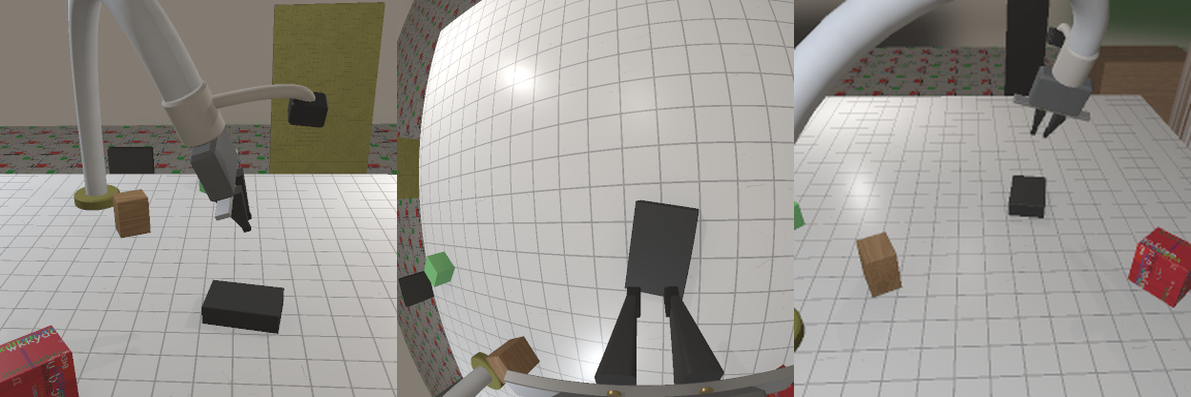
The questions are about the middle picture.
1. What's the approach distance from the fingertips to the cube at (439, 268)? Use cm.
15.5
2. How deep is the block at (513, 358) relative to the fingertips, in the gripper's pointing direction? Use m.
0.063
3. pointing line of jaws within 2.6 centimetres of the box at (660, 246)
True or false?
False.
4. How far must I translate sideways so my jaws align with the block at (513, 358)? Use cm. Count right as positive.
-19.4
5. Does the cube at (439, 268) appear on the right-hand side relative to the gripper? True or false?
False.
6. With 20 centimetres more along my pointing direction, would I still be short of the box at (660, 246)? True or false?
False.
